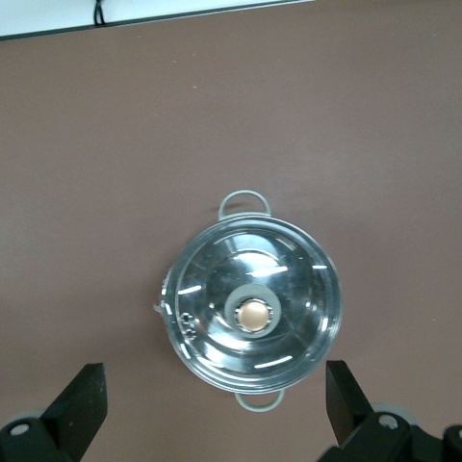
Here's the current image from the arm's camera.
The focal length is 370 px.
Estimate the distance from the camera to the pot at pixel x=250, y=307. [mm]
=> 452
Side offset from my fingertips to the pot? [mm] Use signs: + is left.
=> -25
